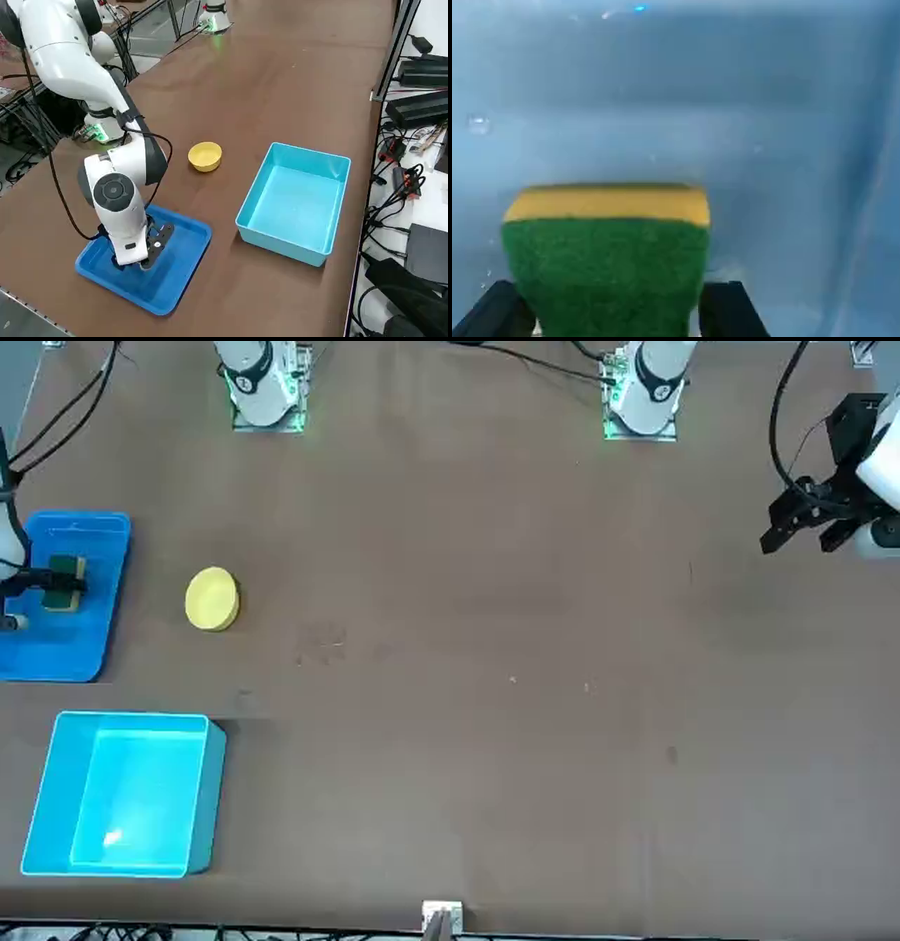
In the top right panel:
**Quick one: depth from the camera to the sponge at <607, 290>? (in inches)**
Approx. 4.9 in

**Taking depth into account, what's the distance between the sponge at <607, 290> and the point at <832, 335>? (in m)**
Approx. 0.113 m

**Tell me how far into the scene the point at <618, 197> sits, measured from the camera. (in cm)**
Approx. 12.7 cm

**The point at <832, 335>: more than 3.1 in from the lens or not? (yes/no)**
Yes

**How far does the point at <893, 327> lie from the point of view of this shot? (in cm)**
Approx. 14.6 cm

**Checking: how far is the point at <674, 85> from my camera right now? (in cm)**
Approx. 13.0 cm

